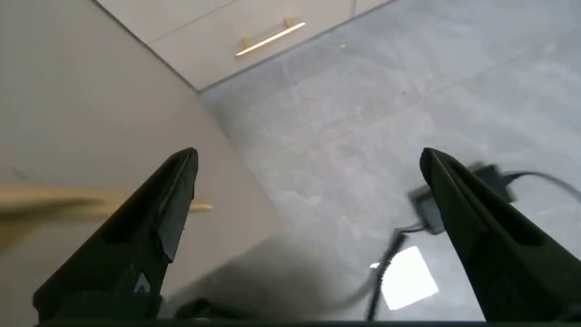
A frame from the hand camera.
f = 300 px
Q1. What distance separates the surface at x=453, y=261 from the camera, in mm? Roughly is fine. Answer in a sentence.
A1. The surface at x=453, y=261 appears at a camera distance of 687 millimetres.

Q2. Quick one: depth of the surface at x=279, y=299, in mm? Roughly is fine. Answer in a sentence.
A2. The picture puts the surface at x=279, y=299 at a depth of 732 millimetres.

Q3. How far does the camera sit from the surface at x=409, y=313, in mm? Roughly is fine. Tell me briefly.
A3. The surface at x=409, y=313 sits 682 millimetres from the camera.

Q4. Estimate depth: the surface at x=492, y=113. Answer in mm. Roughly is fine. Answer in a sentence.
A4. In this image, the depth of the surface at x=492, y=113 is roughly 737 millimetres.

